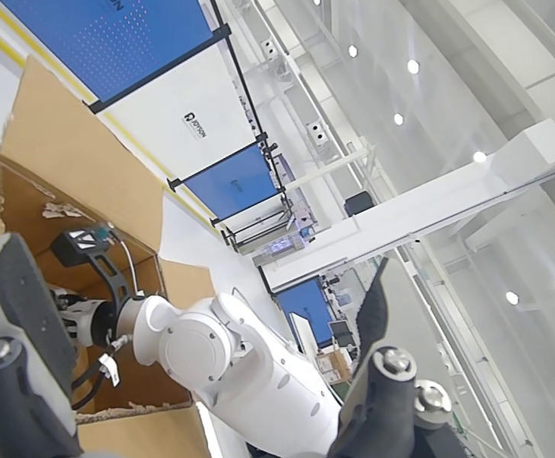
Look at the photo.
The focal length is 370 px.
Q: Distance of the point at <200, 244> from the lens?
A: Maybe 4.04 metres.
Q: Distance of the point at <295, 158> from the lens?
A: Maybe 7.62 metres.
Q: Distance of the point at <137, 298> from the lens?
A: Maybe 0.39 metres.
Q: Distance of the point at <481, 265> from the lens?
A: Maybe 8.16 metres.
Q: Distance of the point at <308, 283> from the lens?
A: Maybe 7.19 metres.
